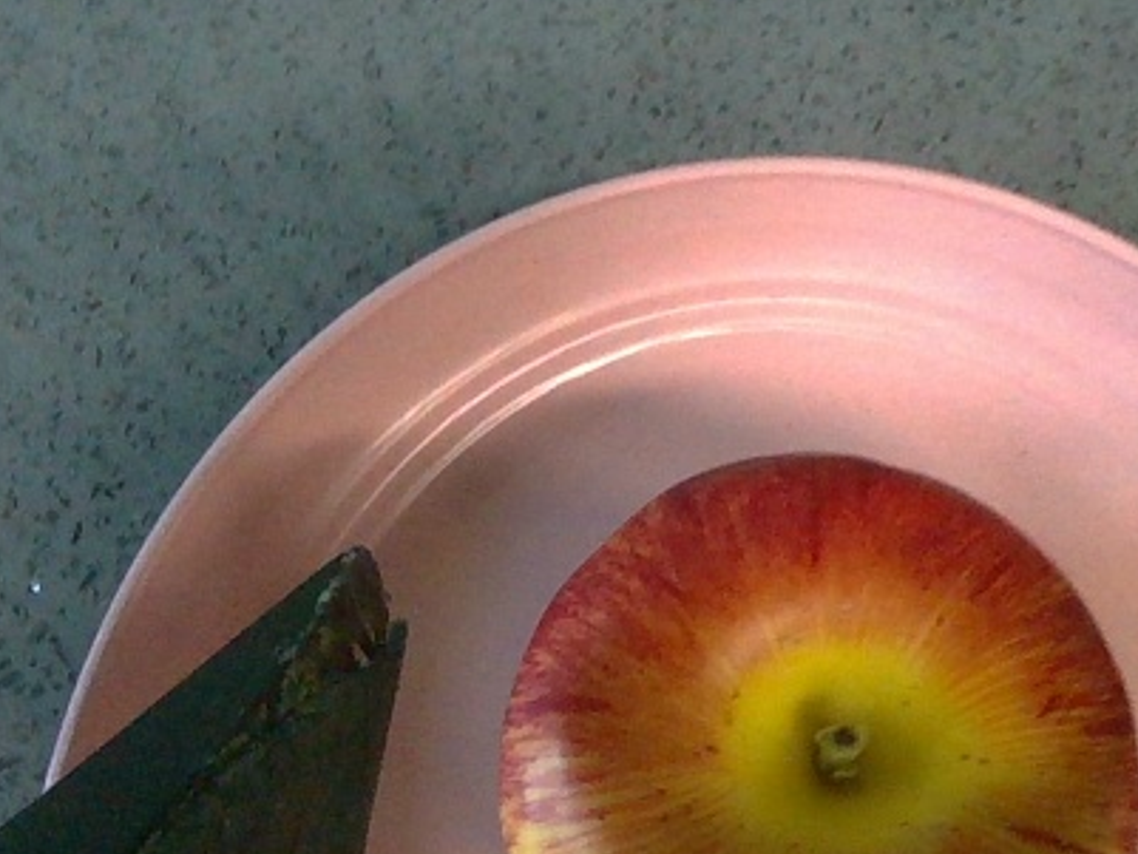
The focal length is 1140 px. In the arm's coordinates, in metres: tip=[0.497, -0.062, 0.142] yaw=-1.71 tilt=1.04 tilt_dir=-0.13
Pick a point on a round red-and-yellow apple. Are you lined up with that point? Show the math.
Round red-and-yellow apple: pixel (824, 733)
Going straight down, the gripper lands at: (823, 614)
Offset right in the image ≈ 0.000 m
Offset up in the image ≈ -0.012 m
Image right, in the arm's axes = (cos(yaw), sin(yaw)) = (cos(-1.71), sin(-1.71)) = (-0.139, -0.990)
Image up, in the arm's axes = (-sin(yaw), cos(yaw)) = (0.990, -0.139)
Move = offset right * image right + offset up * image up = 0.000 * (-0.139, -0.990) + (-0.012) * (0.990, -0.139) = (-0.012, 0.002) m
Target = tip + move = (0.497, -0.062) + (-0.012, 0.002) = (0.485, -0.060) m
Length of the move = sqrt((-0.012)^2 + 0.002^2) = 0.012 m
Lined up (within 0.02 m)? 0.012 < 0.02, so yes
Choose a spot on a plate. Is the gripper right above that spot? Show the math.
Plate: pixel (645, 330)
Going straight down, the gripper lands at: (823, 614)
Offset right in the image ≈ -0.024 m
Offset up in the image ≈ 0.059 m
Image right, in the arm's axes = (cos(yaw), sin(yaw)) = (cos(-1.71), sin(-1.71)) = (-0.139, -0.990)
Image up, in the arm's axes = (-sin(yaw), cos(yaw)) = (0.990, -0.139)
Move = offset right * image right + offset up * image up = -0.024 * (-0.139, -0.990) + 0.059 * (0.990, -0.139) = (0.062, 0.016) m
Target = tip + move = (0.497, -0.062) + (0.062, 0.016) = (0.559, -0.046) m
Length of the move = sqrt(0.062^2 + 0.016^2) = 0.064 m
Lined up (within 0.02 m)? 0.064 >= 0.02, so no
